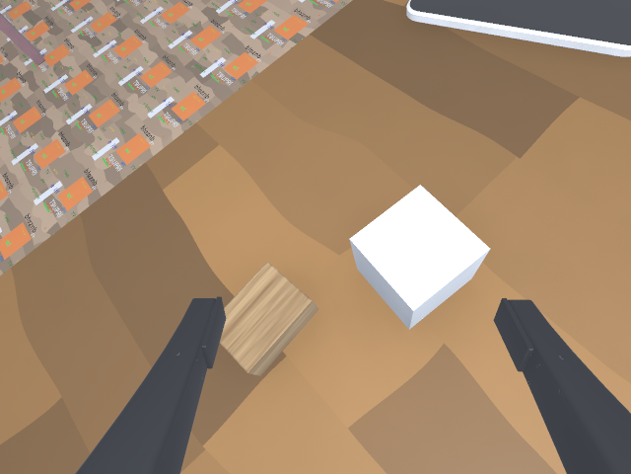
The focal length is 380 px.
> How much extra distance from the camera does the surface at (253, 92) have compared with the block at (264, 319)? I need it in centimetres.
Roughly 9.2 cm farther from the camera.
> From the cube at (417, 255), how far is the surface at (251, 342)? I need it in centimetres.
Around 8.9 cm.
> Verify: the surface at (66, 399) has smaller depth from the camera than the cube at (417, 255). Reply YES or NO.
NO
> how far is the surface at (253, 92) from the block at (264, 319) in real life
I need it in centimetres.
Just about 17.5 cm.
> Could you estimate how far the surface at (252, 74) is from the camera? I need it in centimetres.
Close to 145.9 cm.
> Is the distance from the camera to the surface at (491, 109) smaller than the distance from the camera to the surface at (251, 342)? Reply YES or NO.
NO
